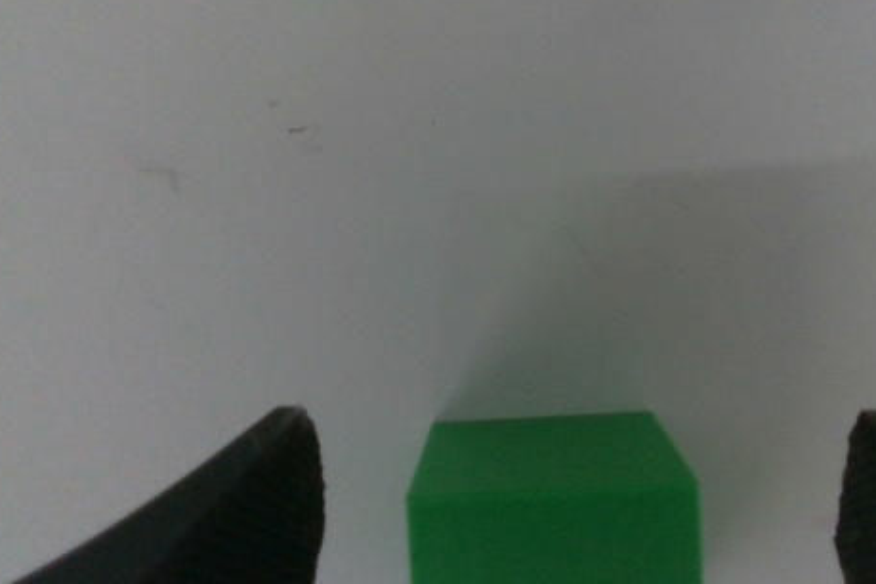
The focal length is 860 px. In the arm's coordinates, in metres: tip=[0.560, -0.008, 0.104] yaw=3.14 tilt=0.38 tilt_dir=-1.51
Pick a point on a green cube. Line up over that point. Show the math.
Green cube: at (550, 497)
Spot straight below the gripper: (574, 390)
Gap right in the image ≈ -0.005 m
Gap up in the image ≈ -0.014 m
Image right, in the arm's axes = (cos(yaw), sin(yaw)) = (cos(3.14), sin(3.14)) = (-1.000, 0.002)
Image up, in the arm's axes = (-sin(yaw), cos(yaw)) = (-0.002, -1.000)
Move = gap right * image right + gap up * image up = -0.005 * (-1.000, 0.002) + (-0.014) * (-0.002, -1.000) = (0.005, 0.014) m
New position = tip + move = (0.560, -0.008) + (0.005, 0.014) = (0.565, 0.006) m
Distance to move = sqrt(0.005^2 + 0.014^2) = 0.015 m
Lined up before the move (within 0.02 m)? 0.015 < 0.02, so yes
